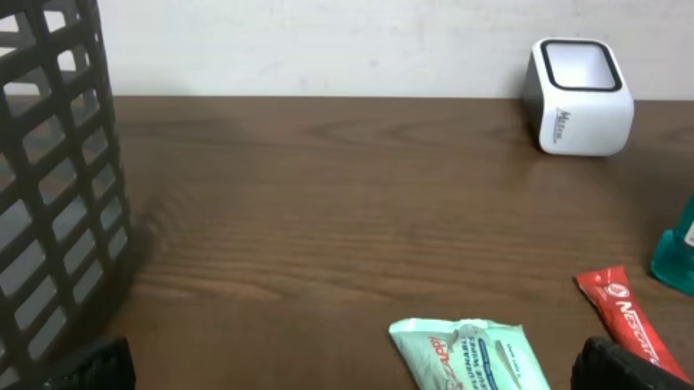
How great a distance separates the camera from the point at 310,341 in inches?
11.47

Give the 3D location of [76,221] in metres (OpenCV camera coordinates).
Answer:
(-0.145, 0.014, 0.249)

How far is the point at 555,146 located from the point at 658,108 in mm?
223

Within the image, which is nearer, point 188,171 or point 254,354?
point 254,354

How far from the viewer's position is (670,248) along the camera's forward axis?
1.054 ft

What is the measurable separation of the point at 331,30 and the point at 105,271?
1.298 ft

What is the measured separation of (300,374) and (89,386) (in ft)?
0.663

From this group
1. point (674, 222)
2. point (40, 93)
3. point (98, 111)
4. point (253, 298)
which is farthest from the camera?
point (674, 222)

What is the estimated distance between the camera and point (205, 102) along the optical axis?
593mm

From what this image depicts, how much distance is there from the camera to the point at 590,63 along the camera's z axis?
1.581 ft

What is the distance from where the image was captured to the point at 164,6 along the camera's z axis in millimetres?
553

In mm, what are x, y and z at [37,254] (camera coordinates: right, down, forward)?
(-146, 28, 219)

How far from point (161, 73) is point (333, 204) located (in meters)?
0.339

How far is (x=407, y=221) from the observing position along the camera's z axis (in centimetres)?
39.1

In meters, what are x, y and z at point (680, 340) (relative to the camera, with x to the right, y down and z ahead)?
(0.212, 0.093, 0.291)

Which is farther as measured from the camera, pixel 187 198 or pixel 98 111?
pixel 187 198

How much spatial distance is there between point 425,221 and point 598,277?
13.5 cm

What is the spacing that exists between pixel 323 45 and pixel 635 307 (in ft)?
1.430

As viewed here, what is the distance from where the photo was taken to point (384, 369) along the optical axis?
275mm

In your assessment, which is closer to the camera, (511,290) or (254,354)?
(254,354)

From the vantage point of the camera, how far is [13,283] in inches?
7.97

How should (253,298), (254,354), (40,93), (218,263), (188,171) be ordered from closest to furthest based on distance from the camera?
(40,93)
(254,354)
(253,298)
(218,263)
(188,171)

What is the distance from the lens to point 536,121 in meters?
0.480
